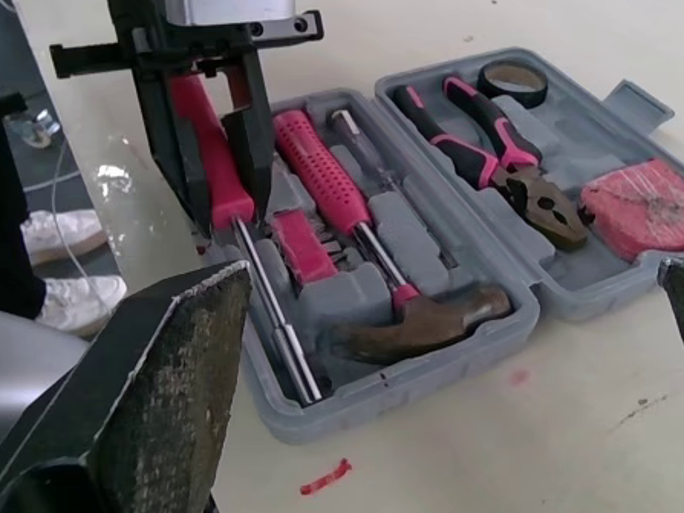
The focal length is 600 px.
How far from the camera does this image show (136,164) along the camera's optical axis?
351 millimetres

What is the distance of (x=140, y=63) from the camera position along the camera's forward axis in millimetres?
236

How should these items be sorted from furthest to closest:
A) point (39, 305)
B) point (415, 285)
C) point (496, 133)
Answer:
point (39, 305) > point (496, 133) > point (415, 285)

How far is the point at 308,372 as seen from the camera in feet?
0.759

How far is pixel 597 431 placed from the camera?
8.88 inches

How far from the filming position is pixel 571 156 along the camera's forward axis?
31.5cm

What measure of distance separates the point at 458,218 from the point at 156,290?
8.36 inches

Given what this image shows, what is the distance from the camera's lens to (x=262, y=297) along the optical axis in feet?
0.848

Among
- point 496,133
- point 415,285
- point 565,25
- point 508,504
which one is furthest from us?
point 565,25

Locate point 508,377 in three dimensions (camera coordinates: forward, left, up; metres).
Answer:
(0.244, -0.069, -0.050)

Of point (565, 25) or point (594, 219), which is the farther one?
point (565, 25)

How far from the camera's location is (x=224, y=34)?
9.09 inches

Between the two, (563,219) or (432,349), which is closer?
(432,349)

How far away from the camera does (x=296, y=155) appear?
31.8cm

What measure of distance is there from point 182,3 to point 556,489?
20.7cm

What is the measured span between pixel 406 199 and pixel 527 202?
0.059m

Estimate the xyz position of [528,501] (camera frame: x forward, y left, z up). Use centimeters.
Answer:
(21.0, -6.7, -8.8)

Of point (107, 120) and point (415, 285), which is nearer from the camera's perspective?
point (415, 285)

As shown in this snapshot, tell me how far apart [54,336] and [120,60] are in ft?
0.780

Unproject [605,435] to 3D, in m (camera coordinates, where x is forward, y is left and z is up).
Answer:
(0.224, -0.102, -0.070)

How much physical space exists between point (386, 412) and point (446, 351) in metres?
0.034

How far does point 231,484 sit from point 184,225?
0.140 m

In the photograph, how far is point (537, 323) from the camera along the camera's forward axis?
0.852ft
